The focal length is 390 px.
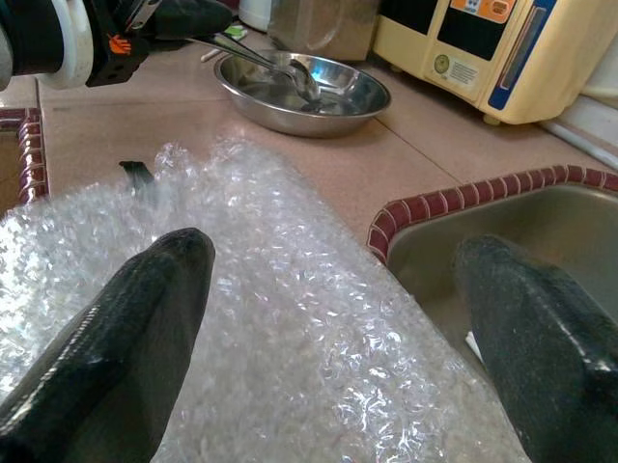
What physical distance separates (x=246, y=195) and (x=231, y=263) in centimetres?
4.3

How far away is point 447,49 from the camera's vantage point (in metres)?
0.406

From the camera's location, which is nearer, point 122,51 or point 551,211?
point 122,51

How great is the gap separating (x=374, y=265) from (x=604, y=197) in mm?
328

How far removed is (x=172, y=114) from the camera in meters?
0.325

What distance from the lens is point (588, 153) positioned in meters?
0.404

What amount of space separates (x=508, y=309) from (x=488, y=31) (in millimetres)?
381

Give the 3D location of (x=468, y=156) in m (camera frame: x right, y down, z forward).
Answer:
(0.148, -0.064, 0.355)

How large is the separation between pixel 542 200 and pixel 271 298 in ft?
1.057

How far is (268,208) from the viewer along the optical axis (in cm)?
18.6

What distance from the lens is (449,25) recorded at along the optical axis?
0.399m

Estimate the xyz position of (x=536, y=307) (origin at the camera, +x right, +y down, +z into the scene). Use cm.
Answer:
(4.0, 1.4, 6.7)

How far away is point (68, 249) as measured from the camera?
159 millimetres

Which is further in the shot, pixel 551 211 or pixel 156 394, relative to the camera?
pixel 551 211

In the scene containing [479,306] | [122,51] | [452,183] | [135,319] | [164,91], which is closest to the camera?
[135,319]

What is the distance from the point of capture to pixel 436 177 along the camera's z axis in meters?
0.316

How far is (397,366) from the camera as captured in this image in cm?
13.2
